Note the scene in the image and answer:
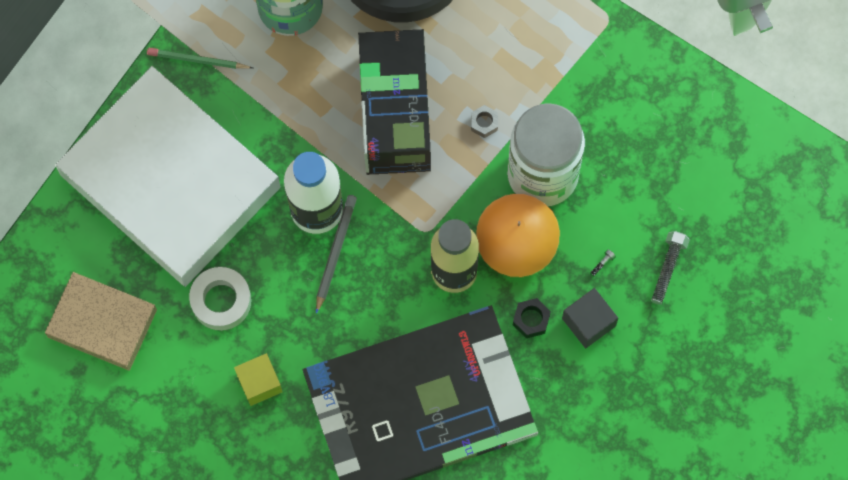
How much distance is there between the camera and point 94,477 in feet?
7.550

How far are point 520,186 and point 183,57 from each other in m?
0.358

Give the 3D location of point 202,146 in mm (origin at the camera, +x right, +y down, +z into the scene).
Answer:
(-211, -89, 2345)

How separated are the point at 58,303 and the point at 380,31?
0.400 metres

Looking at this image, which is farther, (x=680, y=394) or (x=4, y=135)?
(x=4, y=135)

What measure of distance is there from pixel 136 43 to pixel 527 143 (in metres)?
1.059

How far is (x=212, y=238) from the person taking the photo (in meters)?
2.321

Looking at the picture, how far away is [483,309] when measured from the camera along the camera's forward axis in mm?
2325

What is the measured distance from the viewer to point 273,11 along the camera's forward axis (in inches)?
92.44

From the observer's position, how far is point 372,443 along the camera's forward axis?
2292mm

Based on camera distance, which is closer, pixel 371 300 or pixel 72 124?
pixel 371 300

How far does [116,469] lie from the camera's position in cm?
230.3

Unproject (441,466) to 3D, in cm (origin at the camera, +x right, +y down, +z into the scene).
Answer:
(1.6, 21.1, 229.1)

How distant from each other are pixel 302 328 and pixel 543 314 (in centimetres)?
22.9

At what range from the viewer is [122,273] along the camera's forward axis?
7.718 ft

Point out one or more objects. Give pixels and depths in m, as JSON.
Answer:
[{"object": "box", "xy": [168, 176], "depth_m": 2.338}, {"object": "bolt", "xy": [669, 264], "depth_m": 2.336}]

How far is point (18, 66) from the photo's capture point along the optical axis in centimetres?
318.2
